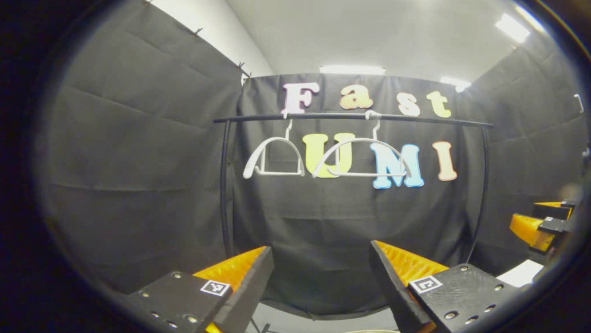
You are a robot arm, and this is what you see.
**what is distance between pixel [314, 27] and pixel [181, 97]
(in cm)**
Just about 200.7 centimeters.

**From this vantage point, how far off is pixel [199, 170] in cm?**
107.1 centimeters or so.

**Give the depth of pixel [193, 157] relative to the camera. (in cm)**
Around 103.7 centimeters.

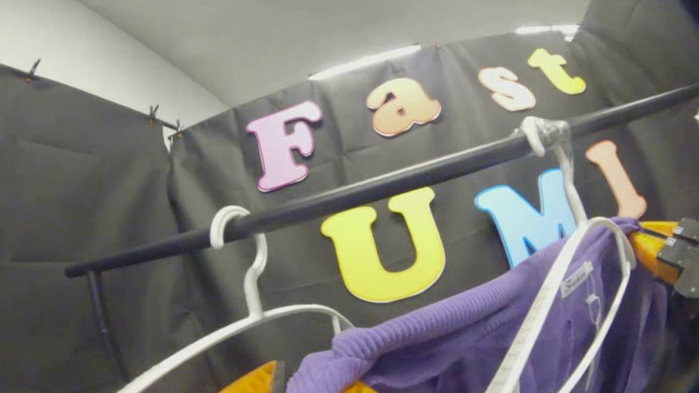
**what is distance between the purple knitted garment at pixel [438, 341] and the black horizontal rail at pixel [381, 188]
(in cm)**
Just about 11.6 centimeters.

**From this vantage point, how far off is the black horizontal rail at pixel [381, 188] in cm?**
20.7 centimeters or so.

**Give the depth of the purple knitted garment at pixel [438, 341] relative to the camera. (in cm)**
Around 14.0 centimeters.

